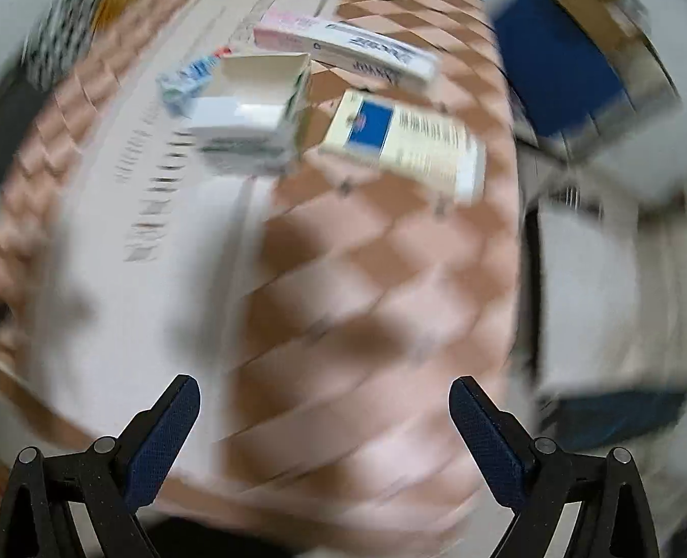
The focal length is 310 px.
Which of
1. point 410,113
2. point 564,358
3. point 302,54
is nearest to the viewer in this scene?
point 302,54

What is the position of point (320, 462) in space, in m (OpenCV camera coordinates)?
(-0.017, 0.143, 0.214)

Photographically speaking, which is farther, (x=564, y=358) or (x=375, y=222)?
(x=564, y=358)

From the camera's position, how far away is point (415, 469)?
0.217 m

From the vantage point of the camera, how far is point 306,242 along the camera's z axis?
0.240m

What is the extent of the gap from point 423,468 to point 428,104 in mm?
332

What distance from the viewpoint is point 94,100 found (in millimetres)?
256

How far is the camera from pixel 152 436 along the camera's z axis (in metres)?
0.066

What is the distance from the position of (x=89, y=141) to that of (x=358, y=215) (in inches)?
12.81

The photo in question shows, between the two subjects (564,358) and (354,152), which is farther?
(564,358)

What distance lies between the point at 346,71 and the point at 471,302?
0.259m

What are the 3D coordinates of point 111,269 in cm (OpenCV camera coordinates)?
(-20.8, -1.0, 22.5)

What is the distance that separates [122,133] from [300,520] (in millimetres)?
418

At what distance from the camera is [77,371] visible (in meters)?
0.208

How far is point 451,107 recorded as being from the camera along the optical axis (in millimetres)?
269

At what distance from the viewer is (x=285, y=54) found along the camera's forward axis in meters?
0.192

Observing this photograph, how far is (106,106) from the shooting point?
25.5 centimetres

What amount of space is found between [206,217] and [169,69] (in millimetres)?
221

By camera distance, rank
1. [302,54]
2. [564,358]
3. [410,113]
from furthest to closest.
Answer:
[564,358], [410,113], [302,54]

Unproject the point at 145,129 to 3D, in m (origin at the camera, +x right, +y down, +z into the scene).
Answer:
(-0.203, -0.157, 0.250)

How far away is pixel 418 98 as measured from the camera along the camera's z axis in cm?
27.0

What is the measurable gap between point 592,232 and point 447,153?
662 millimetres

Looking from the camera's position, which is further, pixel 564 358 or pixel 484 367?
pixel 564 358
